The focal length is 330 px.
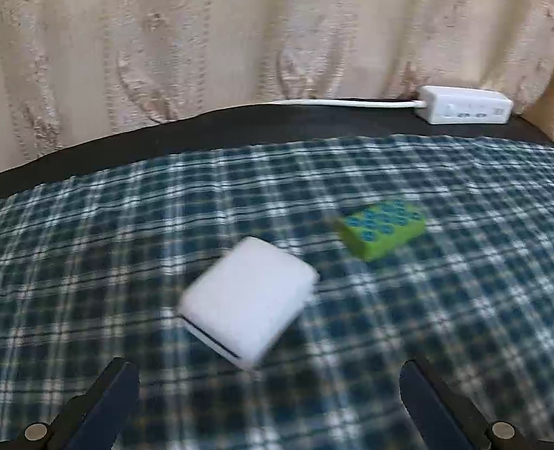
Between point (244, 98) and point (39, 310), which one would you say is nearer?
point (39, 310)

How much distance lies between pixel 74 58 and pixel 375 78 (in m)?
0.343

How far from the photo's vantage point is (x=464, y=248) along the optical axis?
22.2cm

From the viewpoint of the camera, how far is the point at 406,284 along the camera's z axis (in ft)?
0.649

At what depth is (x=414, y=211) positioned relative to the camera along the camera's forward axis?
9.04 inches

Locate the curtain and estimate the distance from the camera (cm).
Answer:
(215, 3), 27.3 cm

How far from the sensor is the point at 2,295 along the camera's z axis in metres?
0.185

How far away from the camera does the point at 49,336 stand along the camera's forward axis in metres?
0.164

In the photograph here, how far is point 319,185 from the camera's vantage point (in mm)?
272

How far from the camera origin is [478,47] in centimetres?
35.7

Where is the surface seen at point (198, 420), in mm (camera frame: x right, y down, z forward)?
(-37, 91, 135)

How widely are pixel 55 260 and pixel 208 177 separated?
0.142m

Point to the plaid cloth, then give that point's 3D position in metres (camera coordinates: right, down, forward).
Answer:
(459, 312), at (0.114, 0.052, 0.181)

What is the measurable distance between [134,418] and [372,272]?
0.163m

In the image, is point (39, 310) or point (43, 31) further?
point (43, 31)

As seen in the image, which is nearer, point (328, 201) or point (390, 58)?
point (328, 201)

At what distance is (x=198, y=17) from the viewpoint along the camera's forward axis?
28.0 centimetres

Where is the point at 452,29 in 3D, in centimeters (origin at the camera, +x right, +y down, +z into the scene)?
(22.4, -26.1, 33.6)

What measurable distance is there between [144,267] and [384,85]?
1.164 feet
